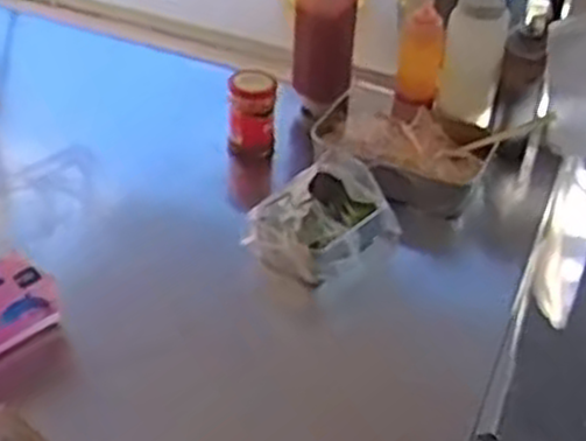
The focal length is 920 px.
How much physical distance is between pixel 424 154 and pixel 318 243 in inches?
8.21

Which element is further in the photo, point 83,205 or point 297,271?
point 83,205

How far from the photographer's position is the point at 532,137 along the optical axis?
4.021ft

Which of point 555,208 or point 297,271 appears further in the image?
point 555,208

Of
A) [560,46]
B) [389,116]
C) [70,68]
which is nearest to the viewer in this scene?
[560,46]

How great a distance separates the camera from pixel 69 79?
1.684 metres

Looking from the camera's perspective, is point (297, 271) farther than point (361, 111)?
No

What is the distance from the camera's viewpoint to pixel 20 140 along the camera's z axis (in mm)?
1757

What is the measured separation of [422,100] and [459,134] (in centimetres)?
6.9

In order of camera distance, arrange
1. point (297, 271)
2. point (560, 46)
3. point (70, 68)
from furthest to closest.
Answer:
point (70, 68)
point (560, 46)
point (297, 271)

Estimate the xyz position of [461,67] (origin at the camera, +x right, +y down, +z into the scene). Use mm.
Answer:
(223, -202, 1199)

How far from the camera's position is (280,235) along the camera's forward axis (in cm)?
101.3

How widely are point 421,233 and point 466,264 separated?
87 mm

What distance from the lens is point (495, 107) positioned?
3.975ft

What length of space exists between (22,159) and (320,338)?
2.891 ft

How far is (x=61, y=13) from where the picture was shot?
5.271ft

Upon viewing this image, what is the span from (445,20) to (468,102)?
0.114m

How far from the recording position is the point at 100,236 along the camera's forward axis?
1138 millimetres

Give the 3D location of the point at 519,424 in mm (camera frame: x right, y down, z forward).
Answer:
(471, 424, 1908)

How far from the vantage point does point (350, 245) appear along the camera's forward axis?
100.1 cm

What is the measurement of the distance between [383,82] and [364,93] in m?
0.032

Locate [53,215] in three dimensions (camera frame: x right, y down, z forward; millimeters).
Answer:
(-283, -7, 1130)

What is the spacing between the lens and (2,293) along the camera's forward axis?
0.927 m
